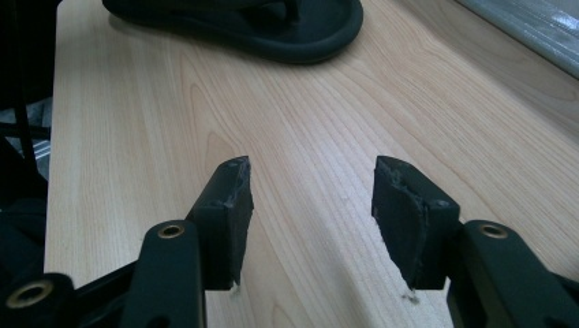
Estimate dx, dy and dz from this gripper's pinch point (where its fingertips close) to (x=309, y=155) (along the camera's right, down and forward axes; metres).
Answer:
(0.005, -0.012, 0.085)

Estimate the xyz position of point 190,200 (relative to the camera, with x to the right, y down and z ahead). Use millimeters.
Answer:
(-64, 24, 193)

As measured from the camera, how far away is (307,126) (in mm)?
209

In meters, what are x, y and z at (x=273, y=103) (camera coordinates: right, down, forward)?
(-0.011, -0.046, 0.226)

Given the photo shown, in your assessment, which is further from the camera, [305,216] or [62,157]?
[62,157]

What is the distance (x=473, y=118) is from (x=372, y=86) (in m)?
0.070

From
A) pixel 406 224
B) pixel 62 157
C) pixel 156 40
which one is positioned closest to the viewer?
pixel 406 224

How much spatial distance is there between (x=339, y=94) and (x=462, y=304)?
0.175 metres

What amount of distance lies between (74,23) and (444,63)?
0.392 m

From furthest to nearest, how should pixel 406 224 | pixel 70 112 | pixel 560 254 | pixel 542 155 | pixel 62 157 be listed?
pixel 70 112, pixel 62 157, pixel 542 155, pixel 560 254, pixel 406 224

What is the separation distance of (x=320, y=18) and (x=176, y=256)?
23.7cm

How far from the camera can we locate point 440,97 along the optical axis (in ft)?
0.671

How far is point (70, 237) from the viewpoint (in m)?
0.193

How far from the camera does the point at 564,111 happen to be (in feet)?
0.604

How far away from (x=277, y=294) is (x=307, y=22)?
20.8cm

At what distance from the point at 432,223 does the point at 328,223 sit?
3.99 inches

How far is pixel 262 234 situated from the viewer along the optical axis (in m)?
0.174

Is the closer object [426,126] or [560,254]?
[560,254]

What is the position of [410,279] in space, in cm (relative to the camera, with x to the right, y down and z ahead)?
(3.2, 3.1, 7.9)

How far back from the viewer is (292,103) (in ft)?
0.732

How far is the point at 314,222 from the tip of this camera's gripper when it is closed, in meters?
0.066

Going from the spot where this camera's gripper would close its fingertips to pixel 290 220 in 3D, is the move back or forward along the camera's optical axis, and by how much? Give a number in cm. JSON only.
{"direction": "forward", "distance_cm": 6.3}

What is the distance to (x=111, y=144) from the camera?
0.756ft

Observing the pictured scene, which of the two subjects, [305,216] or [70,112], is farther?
[70,112]

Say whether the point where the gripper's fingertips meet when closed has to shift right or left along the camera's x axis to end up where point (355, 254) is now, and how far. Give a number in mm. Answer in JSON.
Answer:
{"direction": "right", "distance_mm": 27}

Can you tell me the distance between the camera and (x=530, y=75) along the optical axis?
0.202 metres

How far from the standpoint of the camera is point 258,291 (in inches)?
6.19
